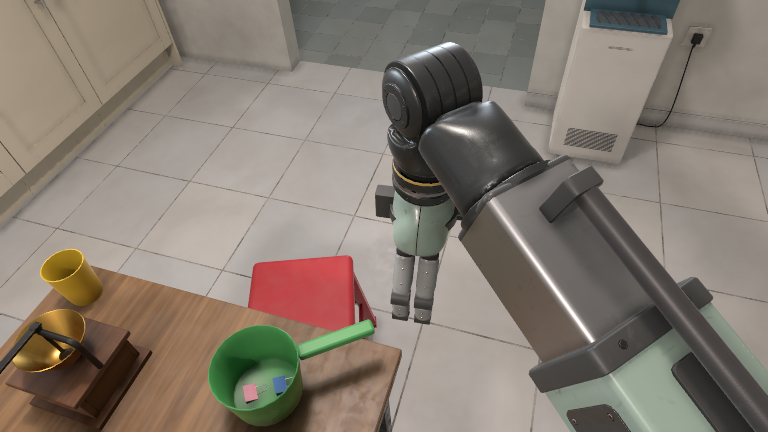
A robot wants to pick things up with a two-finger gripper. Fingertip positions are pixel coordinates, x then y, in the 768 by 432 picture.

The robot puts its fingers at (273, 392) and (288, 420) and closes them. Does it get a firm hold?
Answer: Yes

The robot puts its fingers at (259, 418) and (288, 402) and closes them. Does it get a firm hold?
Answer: No

